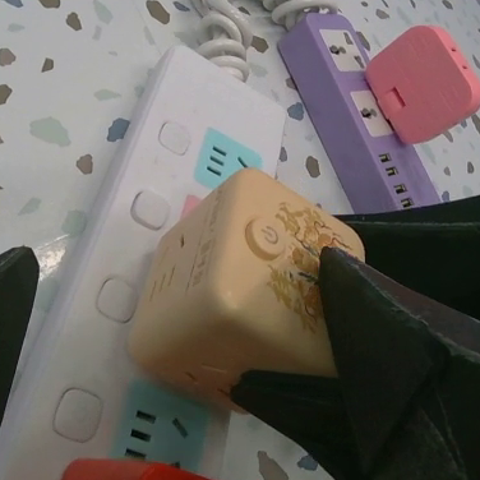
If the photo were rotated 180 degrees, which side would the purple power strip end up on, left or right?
Left
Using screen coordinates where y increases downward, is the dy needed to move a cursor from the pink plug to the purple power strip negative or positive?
Positive
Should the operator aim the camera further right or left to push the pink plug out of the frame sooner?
Left
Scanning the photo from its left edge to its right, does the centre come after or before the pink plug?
Before
